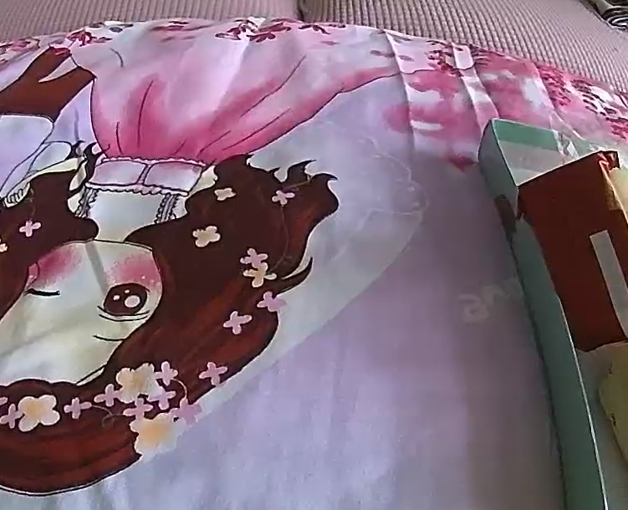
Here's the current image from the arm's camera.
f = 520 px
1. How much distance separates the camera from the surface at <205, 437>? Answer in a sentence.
The surface at <205, 437> has a depth from the camera of 170 millimetres.
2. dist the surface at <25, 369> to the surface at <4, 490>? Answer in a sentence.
Measured in 3D, the distance from the surface at <25, 369> to the surface at <4, 490> is 52 millimetres.
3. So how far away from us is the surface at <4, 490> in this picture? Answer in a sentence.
Relative to the camera, the surface at <4, 490> sits at a depth of 145 millimetres.
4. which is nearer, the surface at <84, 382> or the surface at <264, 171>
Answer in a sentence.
Between the surface at <84, 382> and the surface at <264, 171>, the lens is nearest to the surface at <84, 382>.
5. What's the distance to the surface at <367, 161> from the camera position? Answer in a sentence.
In camera coordinates, the surface at <367, 161> has a depth of 278 millimetres.
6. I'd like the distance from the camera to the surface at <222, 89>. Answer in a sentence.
The surface at <222, 89> appears at a camera distance of 319 millimetres.
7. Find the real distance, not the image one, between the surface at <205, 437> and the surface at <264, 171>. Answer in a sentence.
The straight-line distance between the surface at <205, 437> and the surface at <264, 171> is 145 millimetres.
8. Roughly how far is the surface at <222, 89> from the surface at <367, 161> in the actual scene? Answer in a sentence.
Going straight from the surface at <222, 89> to the surface at <367, 161> covers 109 millimetres.
